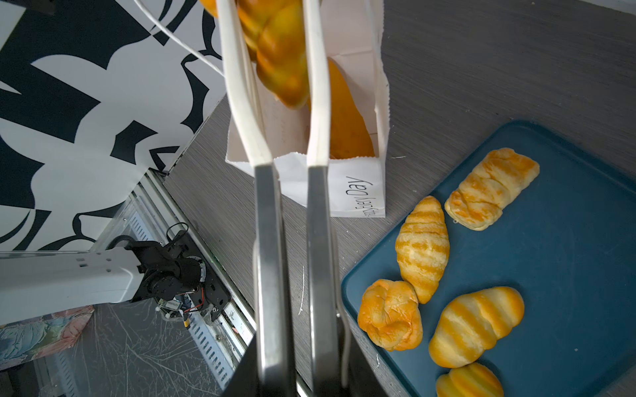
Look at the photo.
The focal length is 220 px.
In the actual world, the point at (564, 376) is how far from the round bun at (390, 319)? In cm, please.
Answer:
20.2 centimeters
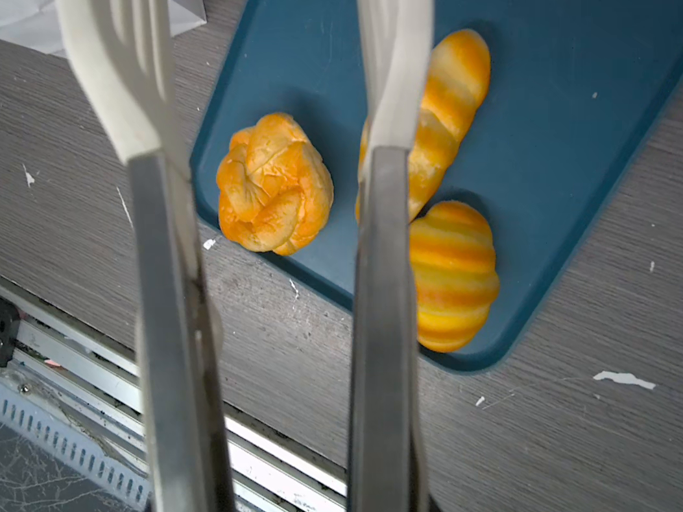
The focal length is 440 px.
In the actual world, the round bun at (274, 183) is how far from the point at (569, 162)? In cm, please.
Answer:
18.9 centimeters
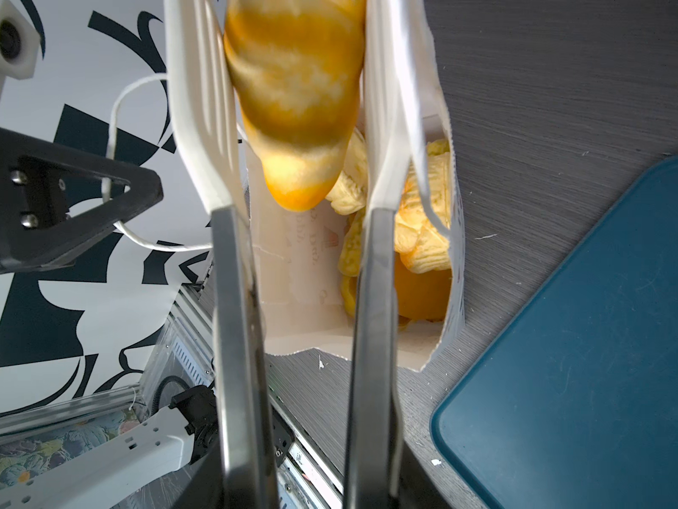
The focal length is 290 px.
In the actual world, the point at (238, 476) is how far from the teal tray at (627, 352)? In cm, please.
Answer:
38.6 centimeters
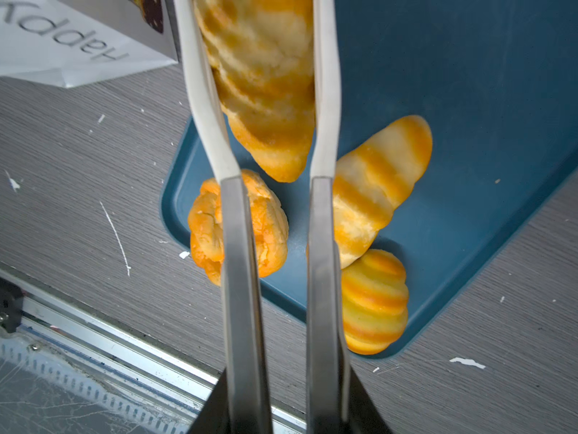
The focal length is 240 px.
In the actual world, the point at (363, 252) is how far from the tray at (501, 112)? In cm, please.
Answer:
14.0 centimeters
